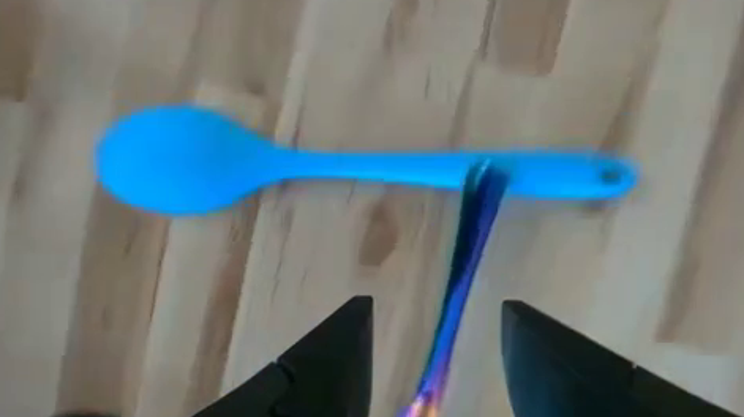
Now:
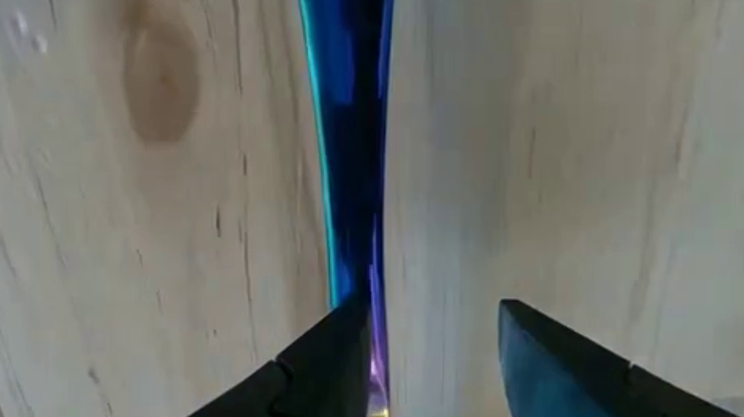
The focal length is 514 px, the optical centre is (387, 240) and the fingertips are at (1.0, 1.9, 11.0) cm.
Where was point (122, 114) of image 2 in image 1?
[356, 250]
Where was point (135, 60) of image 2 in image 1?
[370, 232]
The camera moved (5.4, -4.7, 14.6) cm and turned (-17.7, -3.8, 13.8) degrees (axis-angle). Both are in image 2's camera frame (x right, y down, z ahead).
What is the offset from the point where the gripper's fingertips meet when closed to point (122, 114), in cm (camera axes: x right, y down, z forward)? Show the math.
Same point in image 1: (356, 250)
Lens distortion: small
Corrected for the turn = (356, 250) rotated by (17.7, 3.8, -13.8) degrees = (373, 92)
Disparity in x = 373 - 122 = 251 px
Pixels from centre = 373 - 387 = -14 px
Depth = (focal length × move right - pixels from centre × move ahead) / disparity = (514 × 5.4 - (-14) × 14.6) / 251 = (2775.6 - (-204.4)) / 251 = 2980 / 251 = 11.9 cm
Right of the camera = (x - centre x) × depth / focal length = (122 - 387) × 11.9 / 514 = -6.1 cm
Down from the camera = (y - centre y) × depth / focal length = (114 - 240) × 11.9 / 514 = -2.9 cm
From the fingertips = (right, down, depth) - fingertips = (-6.1, -2.9, 11.9) - (1.0, 1.9, 11.0) = (-7.1, -4.8, 0.9) cm
If I closed now, would that point be between the fingertips? no
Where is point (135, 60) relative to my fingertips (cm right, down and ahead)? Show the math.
Same point in image 1: (370, 232)
Lens distortion: small
Corrected for the turn = (370, 232) rotated by (17.7, 3.8, -13.8) degrees = (383, 69)
Disparity in x = 383 - 135 = 248 px
Pixels from centre = 383 - 387 = -4 px
Depth = (focal length × move right - pixels from centre × move ahead) / disparity = (514 × 5.4 - (-4) × 14.6) / 248 = (2775.6 - (-58.4)) / 248 = 2834 / 248 = 11.4 cm
Right of the camera = (x - centre x) × depth / focal length = (135 - 387) × 11.4 / 514 = -5.6 cm
Down from the camera = (y - centre y) × depth / focal length = (60 - 240) × 11.4 / 514 = -4.0 cm
From the fingertips = (right, down, depth) - fingertips = (-5.6, -4.0, 11.4) - (1.0, 1.9, 11.0) = (-6.6, -5.9, 0.4) cm
If I closed now, would that point be between the fingertips? no
